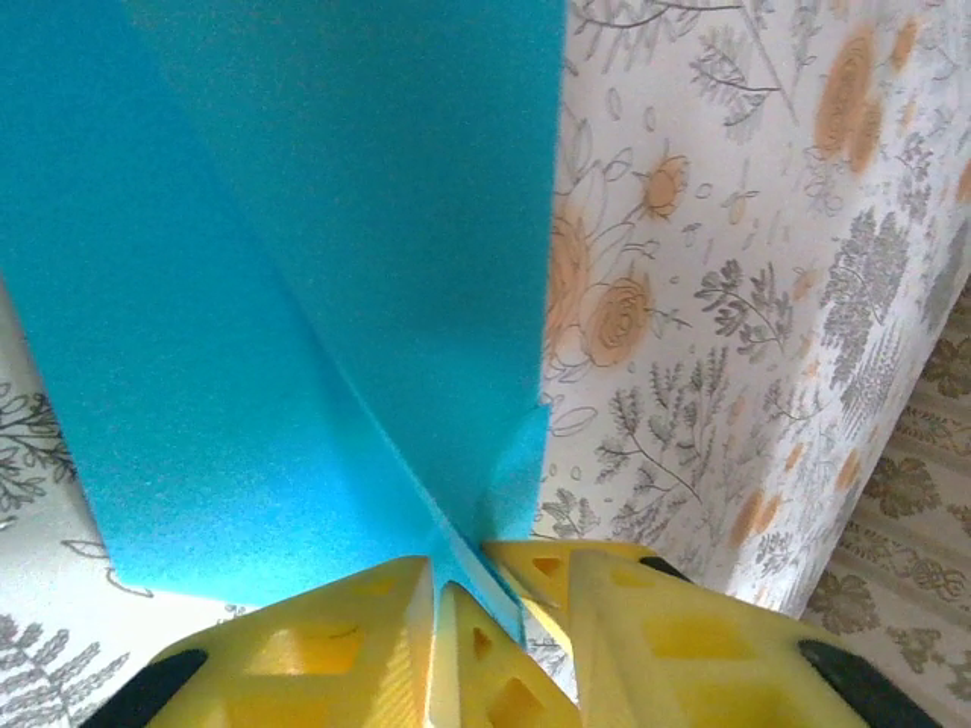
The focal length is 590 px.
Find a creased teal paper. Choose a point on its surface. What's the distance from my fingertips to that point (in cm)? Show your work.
Where the fingertips would meet: at (502, 581), depth ~ 9.4 cm
Creased teal paper: at (234, 241), depth ~ 8.7 cm
Ahead = object depth - fingertip depth = 8.7 - 9.4 = -0.7 cm
Right of the fingertips ~ -4.0 cm
Down from the fingertips ~ -5.3 cm
Total distance = sqrt(ahead**2 + right**2 + down**2) = sqrt((-0.7)**2 + (-4.0)**2 + (-5.3)**2) = 6.7 cm
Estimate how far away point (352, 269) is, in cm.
10.3
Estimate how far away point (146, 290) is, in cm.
8.1
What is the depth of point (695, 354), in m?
0.211
